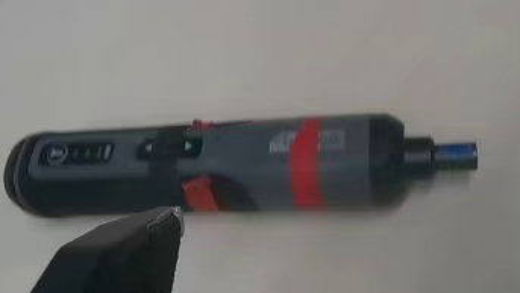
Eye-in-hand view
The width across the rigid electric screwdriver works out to 0.031 m.
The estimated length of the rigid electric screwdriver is 0.175 m.
